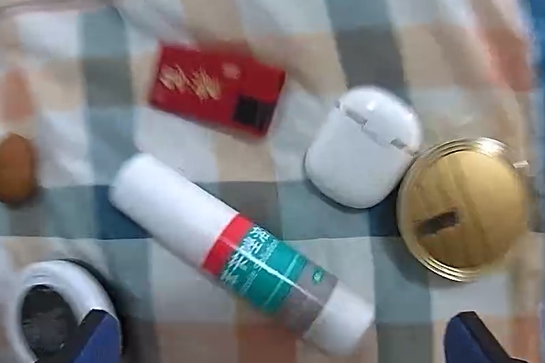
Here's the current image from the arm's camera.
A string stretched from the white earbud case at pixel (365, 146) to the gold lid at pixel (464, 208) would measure 2.0 in.
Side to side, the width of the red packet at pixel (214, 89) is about 1.5 in.
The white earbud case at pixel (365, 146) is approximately 1.6 in in width.
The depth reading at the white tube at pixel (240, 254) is 7.3 in.
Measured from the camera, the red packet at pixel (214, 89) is 7.8 in away.
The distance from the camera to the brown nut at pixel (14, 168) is 8.2 in.
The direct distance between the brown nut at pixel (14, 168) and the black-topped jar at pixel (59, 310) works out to 3.4 in.
